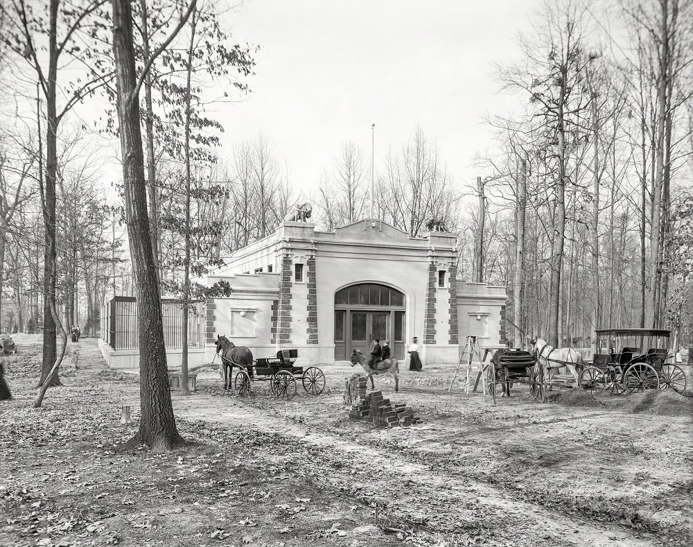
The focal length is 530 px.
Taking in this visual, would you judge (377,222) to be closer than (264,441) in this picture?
No

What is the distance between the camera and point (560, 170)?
2017 centimetres

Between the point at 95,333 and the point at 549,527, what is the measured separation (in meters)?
60.8

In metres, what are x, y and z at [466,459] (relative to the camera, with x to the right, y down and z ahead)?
(1.85, 2.86, 8.21)

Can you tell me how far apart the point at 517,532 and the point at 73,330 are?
29.5 m

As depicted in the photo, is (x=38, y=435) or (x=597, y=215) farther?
(x=597, y=215)

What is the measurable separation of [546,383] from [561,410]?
88.0 inches

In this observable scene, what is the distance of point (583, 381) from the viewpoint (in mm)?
16219

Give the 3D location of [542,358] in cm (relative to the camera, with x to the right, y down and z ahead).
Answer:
(572, 249, 1562)

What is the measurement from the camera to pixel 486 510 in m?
5.94

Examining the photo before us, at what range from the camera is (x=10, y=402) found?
43.4 ft

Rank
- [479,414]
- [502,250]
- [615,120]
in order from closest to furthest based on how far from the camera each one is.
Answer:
[479,414] < [615,120] < [502,250]

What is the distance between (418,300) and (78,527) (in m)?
22.6

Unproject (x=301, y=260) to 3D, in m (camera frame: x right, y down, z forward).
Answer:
(-2.10, -0.62, 25.08)

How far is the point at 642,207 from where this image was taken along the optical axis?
25.3m

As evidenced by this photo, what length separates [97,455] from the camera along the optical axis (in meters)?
7.92

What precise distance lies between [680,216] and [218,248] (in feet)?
47.5

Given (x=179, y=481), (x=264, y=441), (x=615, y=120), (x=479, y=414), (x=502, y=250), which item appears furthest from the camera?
(x=502, y=250)

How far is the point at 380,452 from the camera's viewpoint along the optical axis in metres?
8.75

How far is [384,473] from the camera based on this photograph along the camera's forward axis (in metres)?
7.44

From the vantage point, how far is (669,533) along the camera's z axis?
5.35 m

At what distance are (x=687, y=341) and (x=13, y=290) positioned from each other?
56.1 m

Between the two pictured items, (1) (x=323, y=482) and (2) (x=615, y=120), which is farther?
(2) (x=615, y=120)
